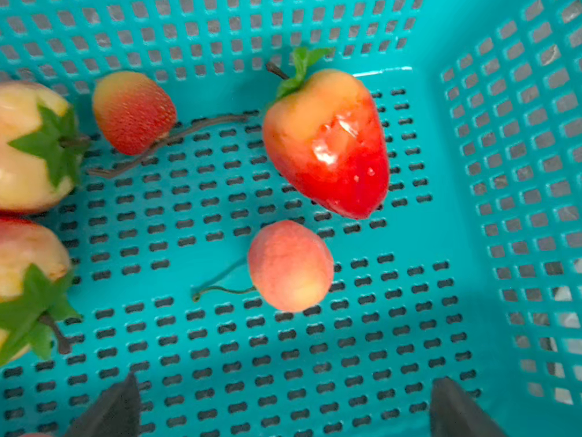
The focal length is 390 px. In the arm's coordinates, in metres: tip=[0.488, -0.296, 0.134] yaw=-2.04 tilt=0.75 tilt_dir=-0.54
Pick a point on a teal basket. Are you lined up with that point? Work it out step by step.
Teal basket: pixel (559, 269)
Where the gripper would land if lowered vertically: (257, 353)
Error right in the picture ≈ 0.138 m
Error up in the picture ≈ 0.035 m
Picture right, in the arm's axes = (cos(yaw), sin(yaw)) = (cos(-2.04), sin(-2.04)) = (-0.452, -0.892)
Picture up, in the arm's axes = (-sin(yaw), cos(yaw)) = (0.892, -0.452)
Move = error right × picture right + error up × picture up = 0.138 × (-0.452, -0.892) + 0.035 × (0.892, -0.452) = (-0.031, -0.139) m
Target = tip + move = (0.488, -0.296) + (-0.031, -0.139) = (0.457, -0.435) m
Length of the move = √((-0.031)² + (-0.139)²) = 0.142 m
Lined up (within 0.02 m)? 0.142 ≥ 0.02, so no
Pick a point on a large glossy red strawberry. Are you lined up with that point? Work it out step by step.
Large glossy red strawberry: pixel (323, 132)
Where the gripper would land if lowered vertically: (257, 353)
Error right in the picture ≈ 0.029 m
Error up in the picture ≈ 0.093 m
Picture right, in the arm's axes = (cos(yaw), sin(yaw)) = (cos(-2.04), sin(-2.04)) = (-0.452, -0.892)
Picture up, in the arm's axes = (-sin(yaw), cos(yaw)) = (0.892, -0.452)
Move = error right × picture right + error up × picture up = 0.029 × (-0.452, -0.892) + 0.093 × (0.892, -0.452) = (0.070, -0.068) m
Target = tip + move = (0.488, -0.296) + (0.070, -0.068) = (0.558, -0.364) m
Length of the move = √(0.070² + (-0.068)²) = 0.098 m
Lined up (within 0.02 m)? 0.098 ≥ 0.02, so no
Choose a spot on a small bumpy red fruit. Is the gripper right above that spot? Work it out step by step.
Small bumpy red fruit: pixel (131, 105)
Where the gripper would land if lowered vertically: (257, 353)
Error right in the picture ≈ -0.064 m
Error up in the picture ≈ 0.111 m
Picture right, in the arm's axes = (cos(yaw), sin(yaw)) = (cos(-2.04), sin(-2.04)) = (-0.452, -0.892)
Picture up, in the arm's axes = (-sin(yaw), cos(yaw)) = (0.892, -0.452)
Move = error right × picture right + error up × picture up = -0.064 × (-0.452, -0.892) + 0.111 × (0.892, -0.452) = (0.128, 0.007) m
Target = tip + move = (0.488, -0.296) + (0.128, 0.007) = (0.616, -0.289) m
Length of the move = √(0.128² + 0.007²) = 0.128 m
Lined up (within 0.02 m)? 0.128 ≥ 0.02, so no
